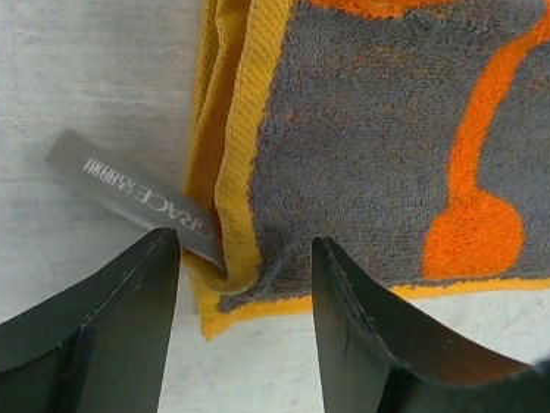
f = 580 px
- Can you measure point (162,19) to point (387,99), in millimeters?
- The distance is about 64 mm.
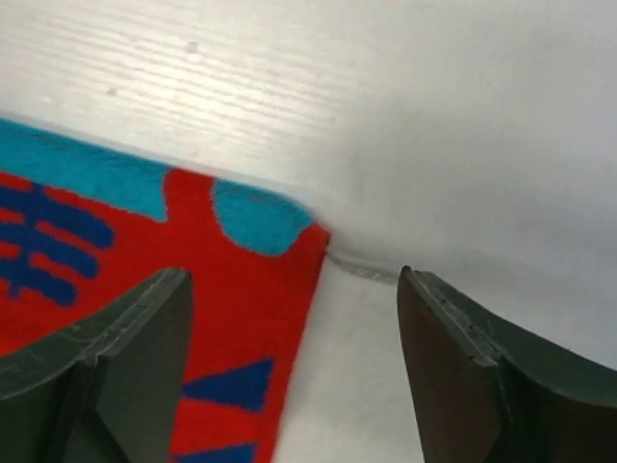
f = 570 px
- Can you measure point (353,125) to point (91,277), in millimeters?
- The distance is about 129 mm.
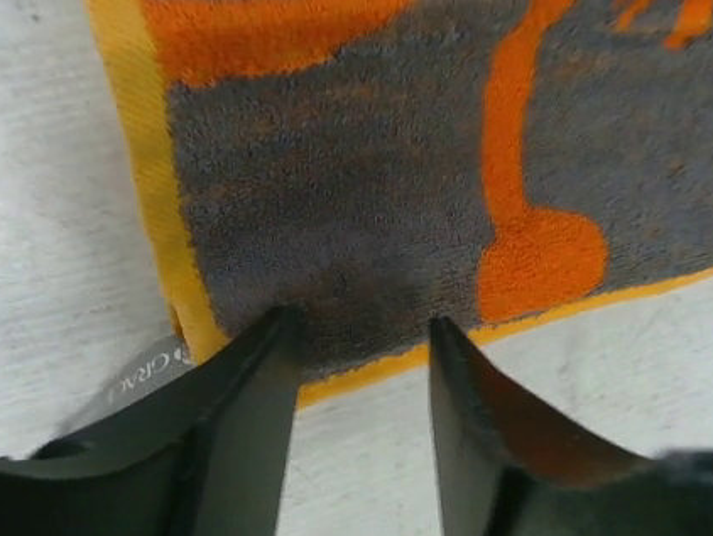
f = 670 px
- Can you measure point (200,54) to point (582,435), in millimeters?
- The distance is about 92 mm.
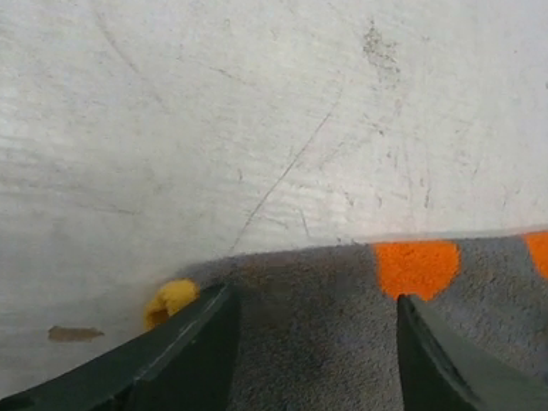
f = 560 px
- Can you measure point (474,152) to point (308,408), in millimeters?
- The distance is about 122 mm.
